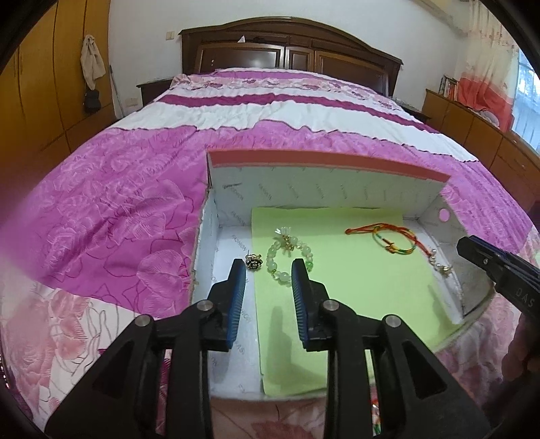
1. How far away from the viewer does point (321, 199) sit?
approximately 20.1 cm
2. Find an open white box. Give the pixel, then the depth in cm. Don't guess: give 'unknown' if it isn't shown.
(324, 189), 19.0 cm
